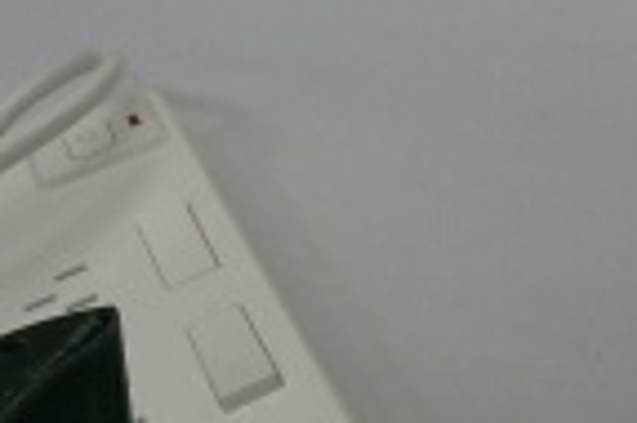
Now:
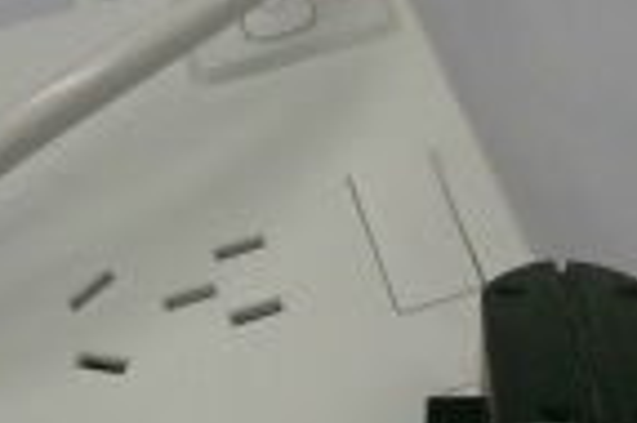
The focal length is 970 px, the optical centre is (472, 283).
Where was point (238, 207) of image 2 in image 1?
[69, 251]
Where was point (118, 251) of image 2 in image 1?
out of view
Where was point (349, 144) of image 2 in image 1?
[138, 207]
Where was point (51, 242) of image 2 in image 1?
out of view
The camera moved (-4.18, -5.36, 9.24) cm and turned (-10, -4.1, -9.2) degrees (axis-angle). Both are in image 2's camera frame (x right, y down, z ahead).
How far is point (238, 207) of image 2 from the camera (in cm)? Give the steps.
In image 1: (69, 251)
Lens distortion: small
With the camera's turn undone = (69, 251) rotated by (10, 4.1, 9.2) degrees = (162, 23)
Shift in y = 23 - 207 = -184 px
Pixels from centre = 23 - 283 = -260 px
Depth = (focal length * move down - pixels from centre * move ahead) / shift = (970 * (-5.36) - (-260) * 9.24) / (-184) = (-5199.2 - (-2402.4)) / (-184) = -2796.8 / (-184) = 15.2 cm
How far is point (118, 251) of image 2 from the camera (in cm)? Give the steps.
In image 1: out of view, so can't triangulate
Estimated depth ≈ 15.0 cm
